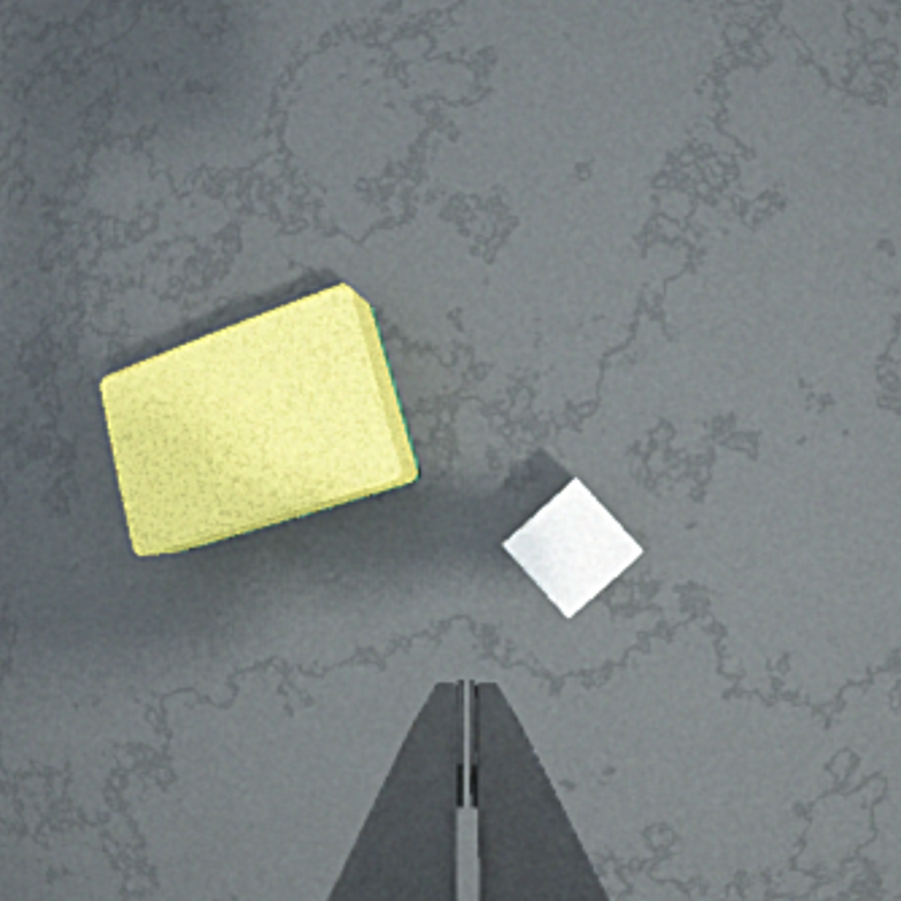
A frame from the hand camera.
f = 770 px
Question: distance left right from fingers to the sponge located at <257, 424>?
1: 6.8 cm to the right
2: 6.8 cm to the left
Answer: 2

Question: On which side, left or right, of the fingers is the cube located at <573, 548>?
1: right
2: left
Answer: 1

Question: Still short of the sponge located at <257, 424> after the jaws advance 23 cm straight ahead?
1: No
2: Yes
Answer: 1

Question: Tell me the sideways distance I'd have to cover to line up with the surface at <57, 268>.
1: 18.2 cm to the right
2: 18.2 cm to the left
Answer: 2

